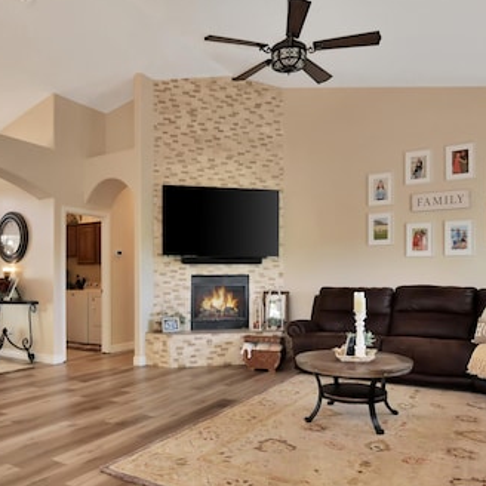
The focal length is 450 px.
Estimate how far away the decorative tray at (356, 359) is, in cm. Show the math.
Endpoints: (332, 351), (377, 352)
Actual size ≈ 36.0 cm
Size in the image = √((377 − 332)² + (352 − 351)²) = 45 px
Distance from the camera = focal length × actual size / size in the image = 450 × 36.0 / 45 = 360.0 cm
